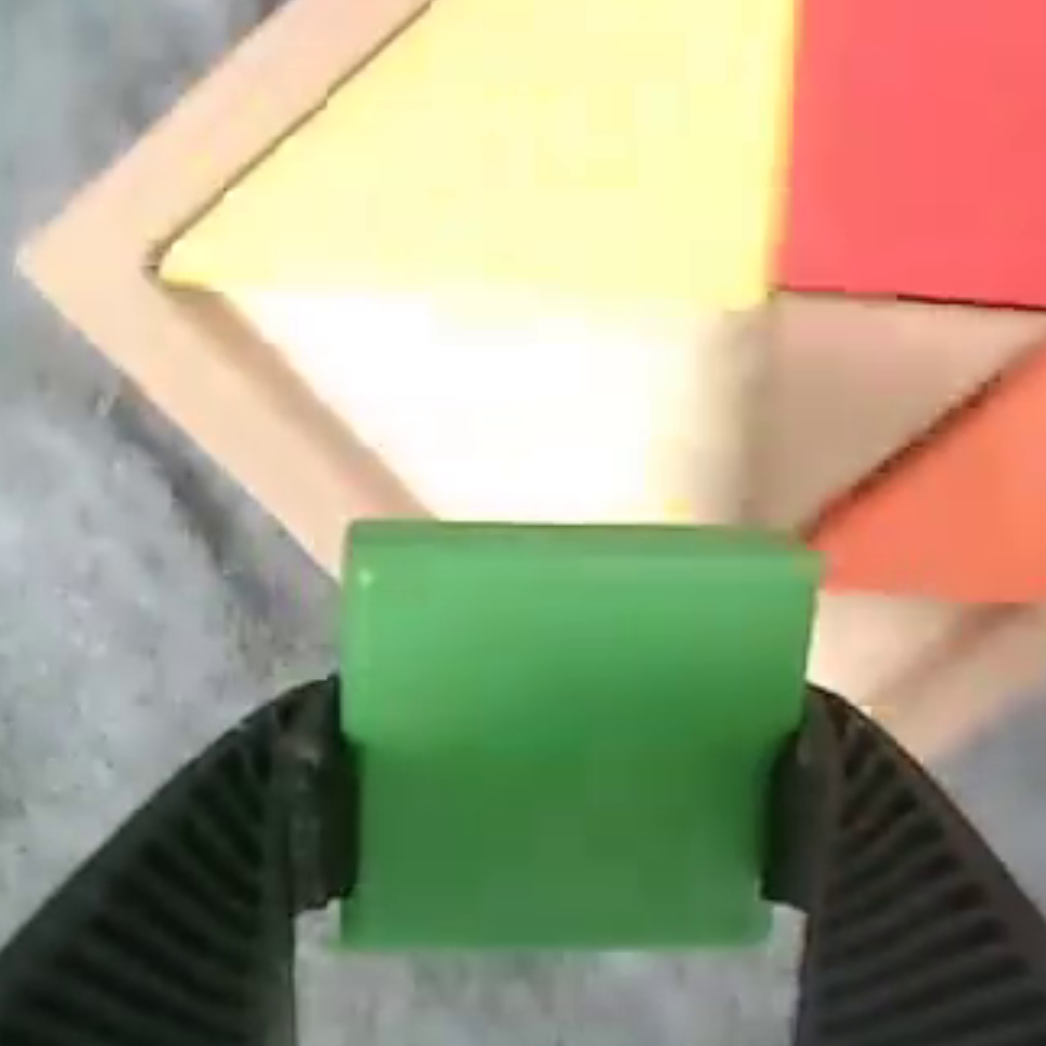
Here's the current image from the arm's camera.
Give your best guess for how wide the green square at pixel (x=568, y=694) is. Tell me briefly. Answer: About 3.4 cm.
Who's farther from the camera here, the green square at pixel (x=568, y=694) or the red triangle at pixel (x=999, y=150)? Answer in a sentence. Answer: The red triangle is deeper.
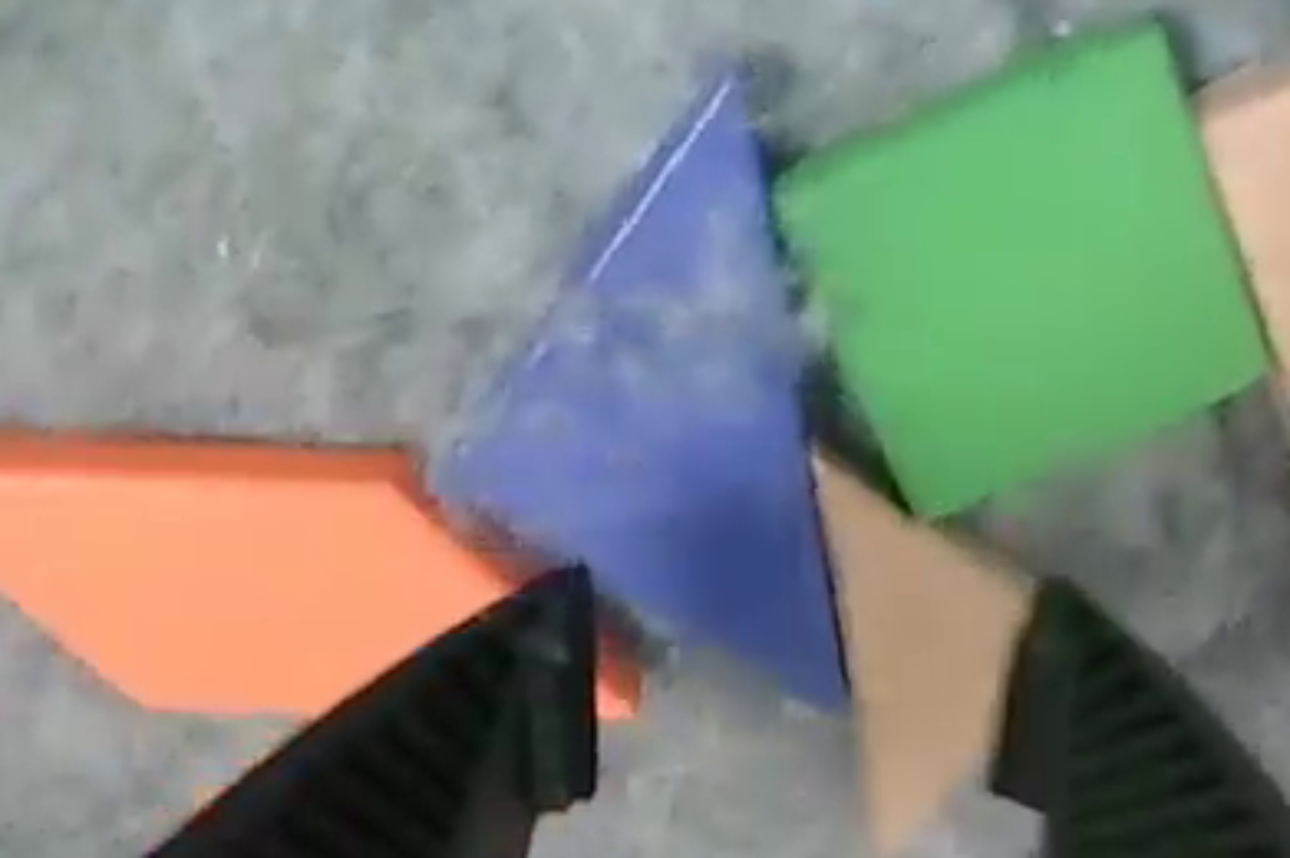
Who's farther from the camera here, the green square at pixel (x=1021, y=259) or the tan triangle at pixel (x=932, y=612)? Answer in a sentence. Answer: The tan triangle is deeper.
